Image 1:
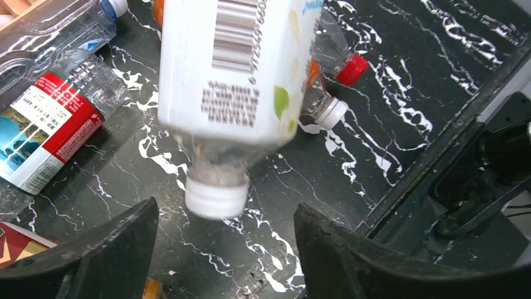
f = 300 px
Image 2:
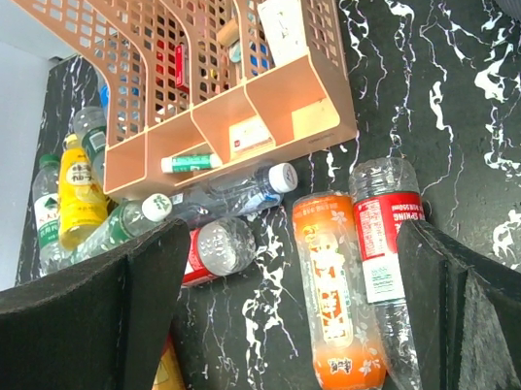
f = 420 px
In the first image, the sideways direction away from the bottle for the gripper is right.
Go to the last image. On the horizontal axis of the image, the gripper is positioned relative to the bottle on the left.
